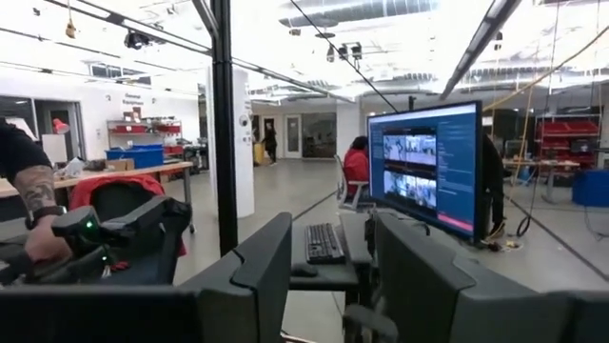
Report the depth value at the surface at 363,182. (in m) Return JSON.
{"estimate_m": 3.49}
Is the camera closer to the surface at 309,272 than to the surface at 305,122? Return JSON.
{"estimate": true}
Quick check: how far is the surface at 363,182 from the surface at 163,79? (in m) Return JSON.
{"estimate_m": 4.29}
How much farther into the scene does the surface at 61,106 lie than the surface at 537,274? (in m) Return JSON.
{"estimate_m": 2.02}
How far are the surface at 309,272 and the surface at 61,106 from each other? (in m) Return JSON.
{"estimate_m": 5.72}
What's the z-distance of the surface at 323,152 from the camera? (in m) Return JSON.
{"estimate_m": 6.02}
